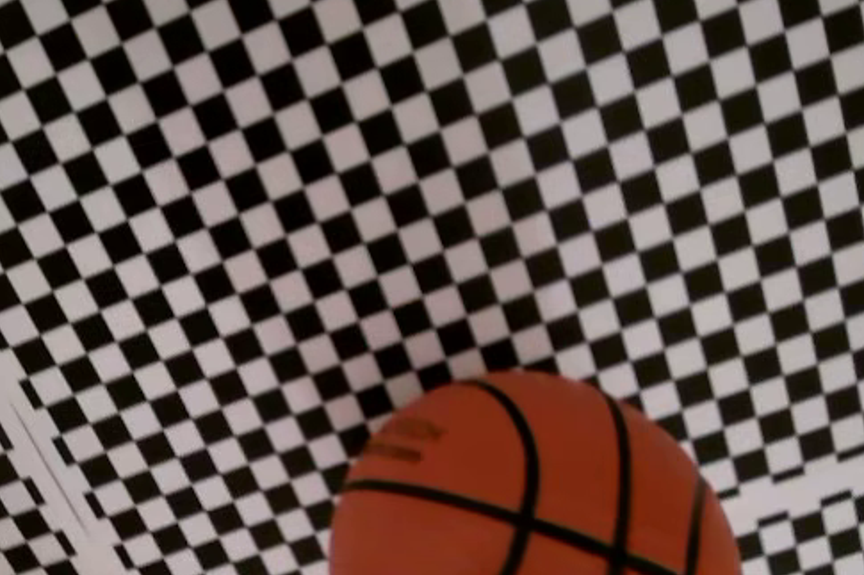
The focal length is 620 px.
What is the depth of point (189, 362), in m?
0.123
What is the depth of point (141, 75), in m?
0.108
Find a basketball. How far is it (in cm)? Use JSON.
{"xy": [533, 559], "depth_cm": 7.6}
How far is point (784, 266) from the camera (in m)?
0.116
